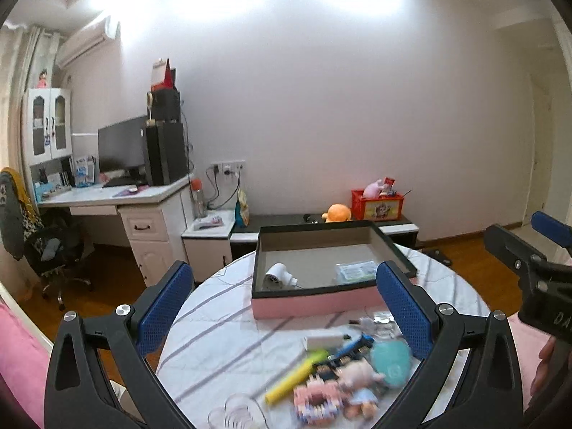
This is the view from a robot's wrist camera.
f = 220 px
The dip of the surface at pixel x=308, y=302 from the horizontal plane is 86 degrees.
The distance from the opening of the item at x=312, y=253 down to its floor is 5.1 centimeters.
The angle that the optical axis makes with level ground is 22 degrees.
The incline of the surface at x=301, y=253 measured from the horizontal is 3 degrees.
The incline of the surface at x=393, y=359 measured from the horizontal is 5 degrees.
